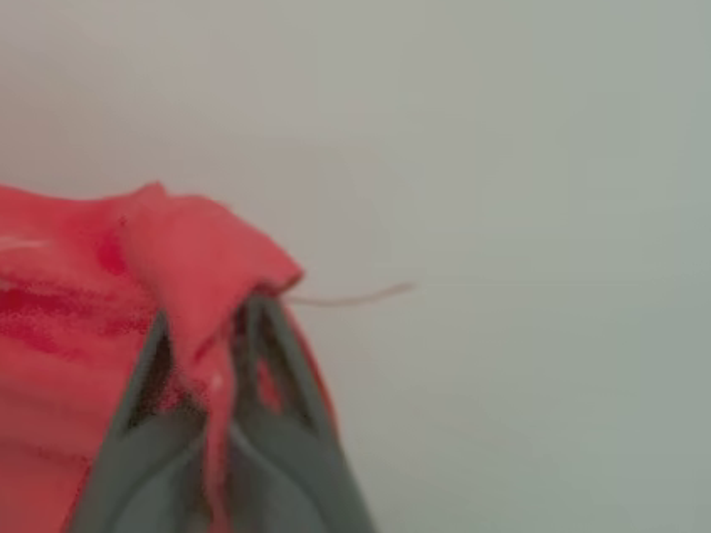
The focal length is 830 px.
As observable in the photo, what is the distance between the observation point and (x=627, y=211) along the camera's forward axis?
233 millimetres

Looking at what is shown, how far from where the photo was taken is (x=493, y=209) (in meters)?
0.238

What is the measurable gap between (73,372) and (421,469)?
7.29 inches

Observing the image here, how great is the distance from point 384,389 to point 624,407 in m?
0.074

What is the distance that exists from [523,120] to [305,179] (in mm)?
61

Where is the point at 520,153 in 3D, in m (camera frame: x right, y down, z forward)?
(0.042, -0.030, 0.226)

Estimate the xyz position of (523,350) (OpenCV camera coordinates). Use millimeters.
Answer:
(50, 26, 267)

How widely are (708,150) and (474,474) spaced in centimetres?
14.1

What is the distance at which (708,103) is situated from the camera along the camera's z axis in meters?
0.212

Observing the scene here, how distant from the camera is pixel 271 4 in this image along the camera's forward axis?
208 mm

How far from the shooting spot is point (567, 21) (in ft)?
0.666

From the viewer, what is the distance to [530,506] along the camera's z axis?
0.312 m

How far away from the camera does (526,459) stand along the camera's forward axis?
298mm

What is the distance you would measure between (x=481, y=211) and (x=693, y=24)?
68 mm

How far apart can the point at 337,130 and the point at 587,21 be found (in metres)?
0.067

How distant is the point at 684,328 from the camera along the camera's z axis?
0.835 feet

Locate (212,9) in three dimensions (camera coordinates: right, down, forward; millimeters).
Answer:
(-37, -67, 210)

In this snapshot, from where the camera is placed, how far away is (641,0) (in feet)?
0.651
